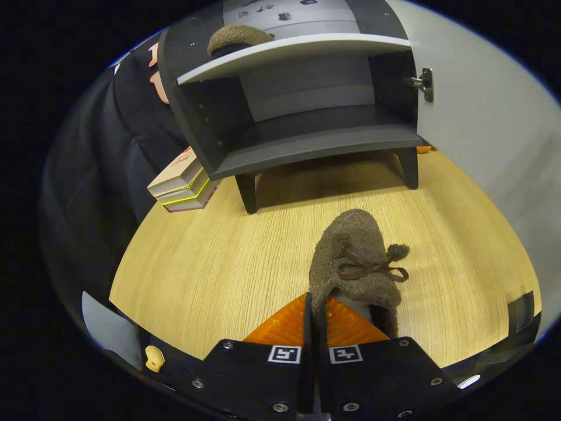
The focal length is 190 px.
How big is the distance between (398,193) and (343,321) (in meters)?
0.274

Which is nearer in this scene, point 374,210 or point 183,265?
point 374,210

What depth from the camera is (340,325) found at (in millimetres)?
85

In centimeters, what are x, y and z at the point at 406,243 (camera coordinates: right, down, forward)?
(16.7, 5.0, 21.3)

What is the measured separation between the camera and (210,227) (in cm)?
38.7

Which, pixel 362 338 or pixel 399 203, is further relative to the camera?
pixel 399 203

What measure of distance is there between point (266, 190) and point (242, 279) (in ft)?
0.734

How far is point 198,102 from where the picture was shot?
0.807 ft

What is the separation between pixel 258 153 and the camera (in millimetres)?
293

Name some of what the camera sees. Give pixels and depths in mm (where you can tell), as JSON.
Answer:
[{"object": "cabinet door", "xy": [495, 146]}, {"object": "wooden floor", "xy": [215, 263], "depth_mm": 309}, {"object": "shoe cabinet", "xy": [297, 105], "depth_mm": 449}, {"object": "brown fuzzy shoe", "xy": [358, 257]}]

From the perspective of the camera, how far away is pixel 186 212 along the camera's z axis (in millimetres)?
473

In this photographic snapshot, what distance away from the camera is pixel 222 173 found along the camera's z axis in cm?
28.6

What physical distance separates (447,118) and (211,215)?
18.43 inches

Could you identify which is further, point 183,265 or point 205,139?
point 183,265

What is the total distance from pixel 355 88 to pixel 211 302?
630mm

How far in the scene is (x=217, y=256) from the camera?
1.048 feet

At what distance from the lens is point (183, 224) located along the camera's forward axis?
433 millimetres

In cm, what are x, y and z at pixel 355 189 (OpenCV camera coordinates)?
(13.2, -4.4, 32.2)
